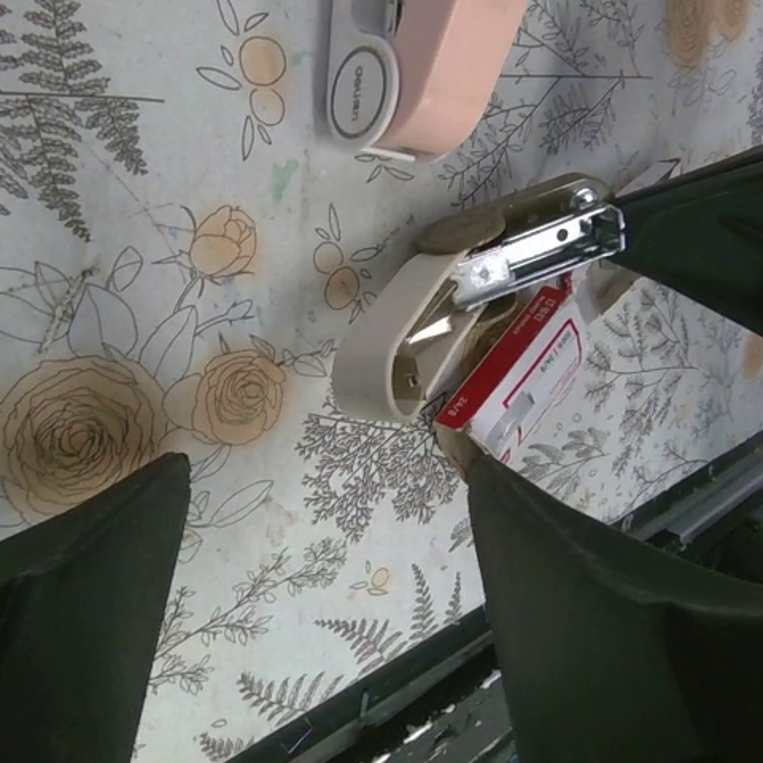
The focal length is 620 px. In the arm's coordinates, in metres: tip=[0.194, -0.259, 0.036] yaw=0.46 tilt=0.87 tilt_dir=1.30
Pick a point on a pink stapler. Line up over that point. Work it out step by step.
Pink stapler: at (417, 64)
Going straight down, the gripper lands at: (262, 435)
Offset right in the picture: about 0.023 m
Offset up in the picture: about 0.091 m
Picture right, in the arm's axes = (cos(yaw), sin(yaw)) = (cos(0.46), sin(0.46)) = (0.896, 0.444)
Picture up, in the arm's axes = (-sin(yaw), cos(yaw)) = (-0.444, 0.896)
Move = offset right * picture right + offset up * picture up = 0.023 * (0.896, 0.444) + 0.091 * (-0.444, 0.896) = (-0.020, 0.092) m
Goal = tip + move = (0.194, -0.259) + (-0.020, 0.092) = (0.174, -0.167) m
Distance to move = sqrt((-0.020)^2 + 0.092^2) = 0.094 m
Lined up before moving (within 0.02 m)? 0.094 >= 0.02, so no
